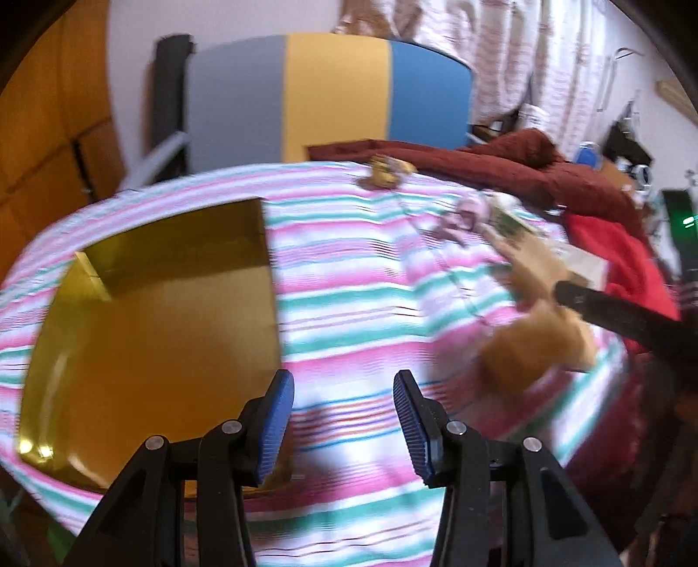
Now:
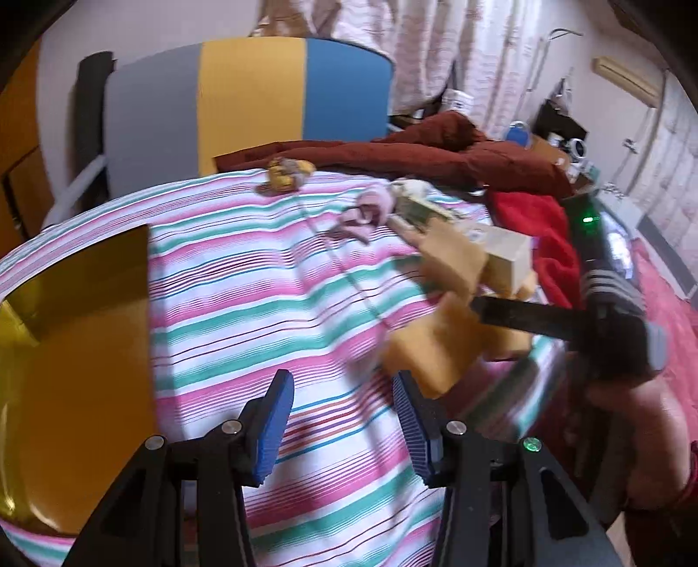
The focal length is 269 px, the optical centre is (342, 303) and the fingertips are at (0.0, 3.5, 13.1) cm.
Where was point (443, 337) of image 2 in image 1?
[536, 340]
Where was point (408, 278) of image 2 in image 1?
[499, 285]
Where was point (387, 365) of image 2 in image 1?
[485, 357]
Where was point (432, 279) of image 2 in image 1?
[520, 288]
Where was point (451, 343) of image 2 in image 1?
[542, 347]
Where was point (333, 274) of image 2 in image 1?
[436, 270]
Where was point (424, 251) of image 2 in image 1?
[515, 261]
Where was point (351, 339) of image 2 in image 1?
[454, 331]
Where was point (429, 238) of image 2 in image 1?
[521, 250]
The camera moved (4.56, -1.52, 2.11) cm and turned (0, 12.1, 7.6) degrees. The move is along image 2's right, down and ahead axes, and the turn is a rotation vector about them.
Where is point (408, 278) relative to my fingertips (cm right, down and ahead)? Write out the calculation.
Match in image 1: (499, 285)
Lens distortion: too large to triangulate
Depth ≈ 28.3 cm
Right of the camera = (x − centre x) × depth / focal length = (408 − 342) × 28.3 / 269 = 6.9 cm
Down from the camera = (y − centre y) × depth / focal length = (278 − 303) × 28.3 / 269 = -2.6 cm
From the fingertips = (right, down, depth) − fingertips = (6.9, -2.6, 28.3) − (0.0, 3.5, 13.1) = (6.9, -6.1, 15.2) cm
Is that point where the fingertips would close? no
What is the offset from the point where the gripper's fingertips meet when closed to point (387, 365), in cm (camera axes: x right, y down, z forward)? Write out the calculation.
Match in image 1: (485, 357)
Lens distortion: too large to triangulate
Depth ≈ 19.8 cm
Right of the camera ≈ 3.4 cm
Down from the camera ≈ 4.7 cm
From the fingertips = (right, down, depth) − fingertips = (3.4, 4.7, 19.8) − (0.0, 3.5, 13.1) = (3.4, 1.2, 6.7) cm
Is that point where the fingertips would close? no
